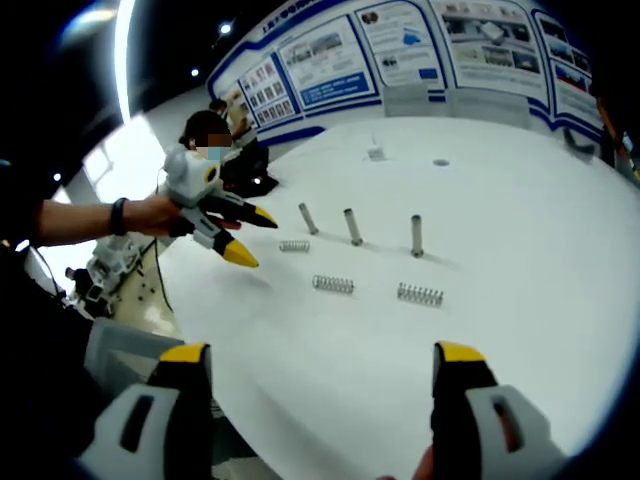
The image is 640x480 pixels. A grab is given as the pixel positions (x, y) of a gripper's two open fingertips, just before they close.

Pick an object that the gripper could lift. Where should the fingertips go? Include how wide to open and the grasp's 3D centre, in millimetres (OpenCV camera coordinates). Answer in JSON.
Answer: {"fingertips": [[310, 280], [361, 288]], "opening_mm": 73, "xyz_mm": [14, 46, 260]}

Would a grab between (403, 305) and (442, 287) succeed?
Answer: No

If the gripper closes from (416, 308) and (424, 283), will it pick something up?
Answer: Yes

